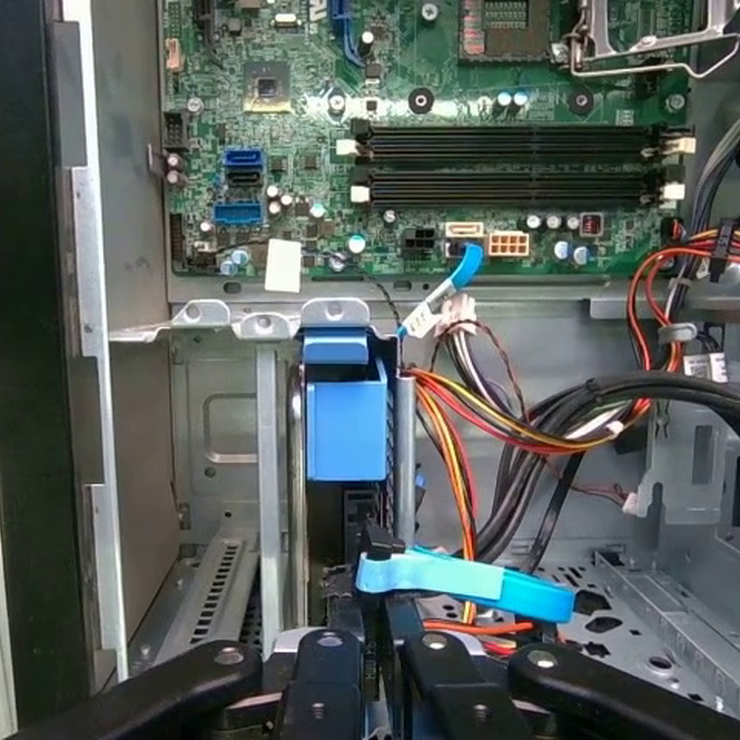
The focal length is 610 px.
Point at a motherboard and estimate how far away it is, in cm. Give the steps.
Location: (380, 134)
Endpoints: (162, 139), (691, 139)
Span in the image = 691 - 162 = 529 px
Real span ≈ 24.3 cm
Depth = focal length * real span / span in the image = 610 * 24.3 / 529 = 28.0 cm
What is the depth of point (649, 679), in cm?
22.7
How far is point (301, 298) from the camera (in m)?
0.304
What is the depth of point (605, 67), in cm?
28.5
